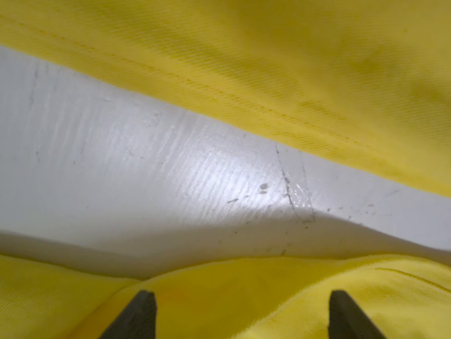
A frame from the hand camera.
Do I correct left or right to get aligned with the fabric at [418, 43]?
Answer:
Right.
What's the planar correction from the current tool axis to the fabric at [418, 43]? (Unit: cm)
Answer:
7.8 centimetres to the right, then 7.4 centimetres up.
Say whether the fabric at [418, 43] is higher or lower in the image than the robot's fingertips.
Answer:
Higher.
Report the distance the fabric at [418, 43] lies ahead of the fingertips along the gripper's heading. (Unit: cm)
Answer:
Around 6.3 centimetres.
